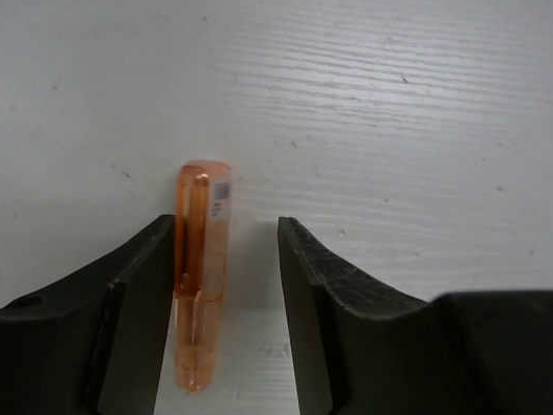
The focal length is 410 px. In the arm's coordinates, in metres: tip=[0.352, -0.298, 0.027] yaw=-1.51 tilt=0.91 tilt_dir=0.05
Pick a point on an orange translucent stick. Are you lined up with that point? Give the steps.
Orange translucent stick: at (203, 187)
Where the gripper would land, going straight down: (226, 224)
Error right in the image ≈ -0.008 m
Error up in the image ≈ 0.014 m
Image right, in the arm's axes = (cos(yaw), sin(yaw)) = (cos(-1.51), sin(-1.51)) = (0.061, -0.998)
Image up, in the arm's axes = (-sin(yaw), cos(yaw)) = (0.998, 0.061)
Move = error right × image right + error up × image up = -0.008 × (0.061, -0.998) + 0.014 × (0.998, 0.061) = (0.013, 0.009) m
Goal = tip + move = (0.352, -0.298) + (0.013, 0.009) = (0.365, -0.289) m
Length of the move = √(0.013² + 0.009²) = 0.016 m
Lined up (within 0.02 m)? 0.016 < 0.02, so yes
